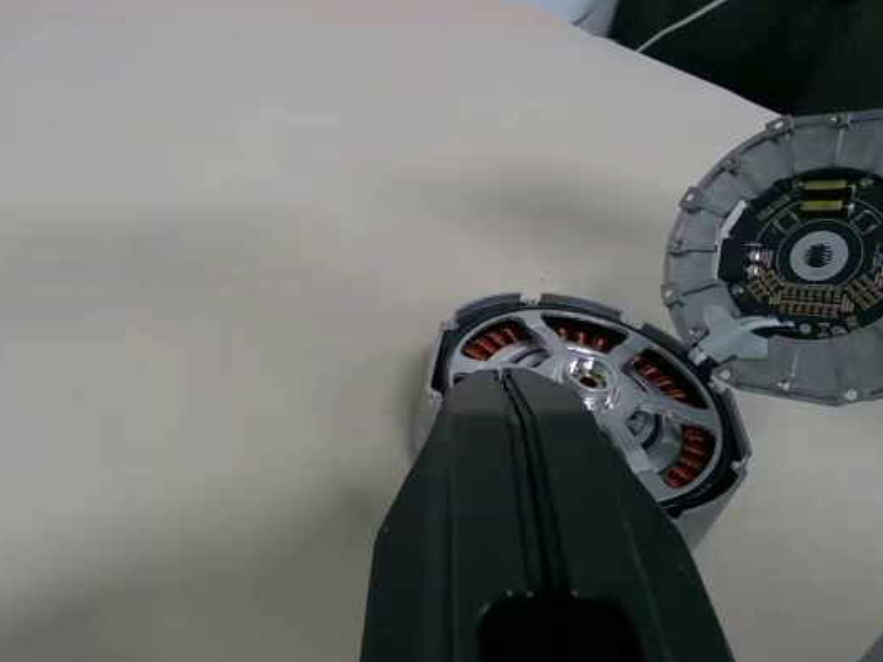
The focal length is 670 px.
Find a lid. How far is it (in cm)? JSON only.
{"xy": [823, 251], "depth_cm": 17.3}
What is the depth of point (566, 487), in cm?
6.6
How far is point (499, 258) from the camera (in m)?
0.282
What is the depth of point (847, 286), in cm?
16.9
